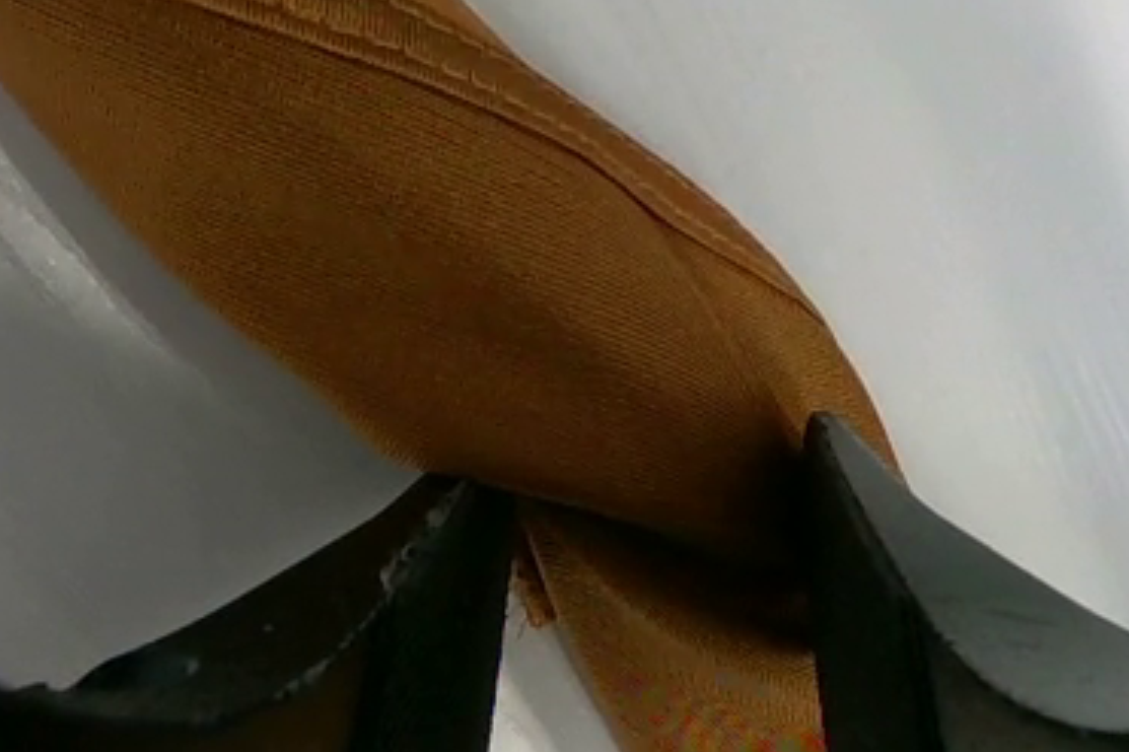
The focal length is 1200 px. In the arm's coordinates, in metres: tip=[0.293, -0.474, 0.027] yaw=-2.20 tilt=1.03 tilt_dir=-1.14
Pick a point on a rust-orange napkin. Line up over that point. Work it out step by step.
Rust-orange napkin: pixel (278, 126)
Going straight down, the gripper lands at: (645, 431)
Error right in the image ≈ -0.050 m
Error up in the image ≈ 0.034 m
Image right, in the arm's axes = (cos(yaw), sin(yaw)) = (cos(-2.20), sin(-2.20)) = (-0.589, -0.808)
Image up, in the arm's axes = (-sin(yaw), cos(yaw)) = (0.808, -0.589)
Move = error right × image right + error up × image up = -0.050 × (-0.589, -0.808) + 0.034 × (0.808, -0.589) = (0.057, 0.020) m
New position = tip + move = (0.293, -0.474) + (0.057, 0.020) = (0.350, -0.454) m
Distance to move = √(0.057² + 0.020²) = 0.060 m
Lined up before moving (within 0.02 m)? 0.060 ≥ 0.02, so no
